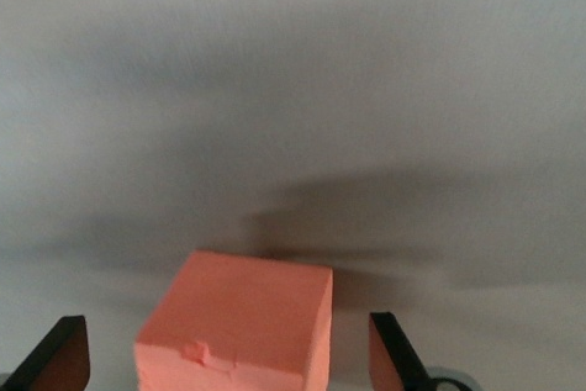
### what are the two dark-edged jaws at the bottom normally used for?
gripping and picking things up

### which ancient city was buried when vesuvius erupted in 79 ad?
pompeii was buried, along with nearby herculaneum.

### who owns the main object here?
i can't tell who owns it from a photo.

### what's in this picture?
an orange block with a nick in its edge sits on a plain greyish surface with soft shadows around it.

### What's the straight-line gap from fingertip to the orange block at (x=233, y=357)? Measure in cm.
2.3

